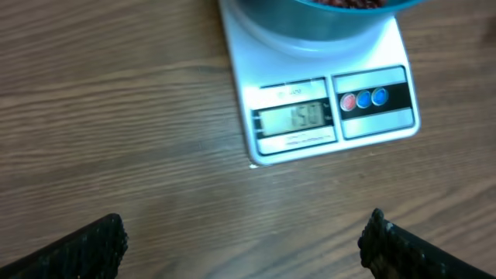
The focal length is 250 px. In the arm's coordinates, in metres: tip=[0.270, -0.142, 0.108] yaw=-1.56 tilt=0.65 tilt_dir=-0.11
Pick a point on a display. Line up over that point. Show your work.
Display: pixel (293, 118)
Spot straight below the gripper: (234, 206)
Gap right in the picture ≈ 0.046 m
Gap up in the picture ≈ 0.072 m
Picture right, in the arm's axes = (cos(yaw), sin(yaw)) = (cos(-1.56), sin(-1.56)) = (0.011, -1.000)
Picture up, in the arm's axes = (-sin(yaw), cos(yaw)) = (1.000, 0.011)
Move = gap right · picture right + gap up · picture up = 0.046 · (0.011, -1.000) + 0.072 · (1.000, 0.011) = (0.073, -0.045) m
Target = tip + move = (0.270, -0.142) + (0.073, -0.045) = (0.343, -0.187) m
Length of the move = √(0.073² + (-0.045)²) = 0.086 m
Lined up already (within 0.02 m)? 0.086 ≥ 0.02, so no
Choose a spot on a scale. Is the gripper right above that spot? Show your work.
Scale: pixel (326, 91)
Spot straight below the gripper: (234, 206)
Gap right in the picture ≈ 0.074 m
Gap up in the picture ≈ 0.095 m
Picture right, in the arm's axes = (cos(yaw), sin(yaw)) = (cos(-1.56), sin(-1.56)) = (0.011, -1.000)
Picture up, in the arm's axes = (-sin(yaw), cos(yaw)) = (1.000, 0.011)
Move = gap right · picture right + gap up · picture up = 0.074 · (0.011, -1.000) + 0.095 · (1.000, 0.011) = (0.096, -0.073) m
Target = tip + move = (0.270, -0.142) + (0.096, -0.073) = (0.366, -0.215) m
Length of the move = √(0.096² + (-0.073)²) = 0.121 m
Lined up (within 0.02 m)? 0.121 ≥ 0.02, so no
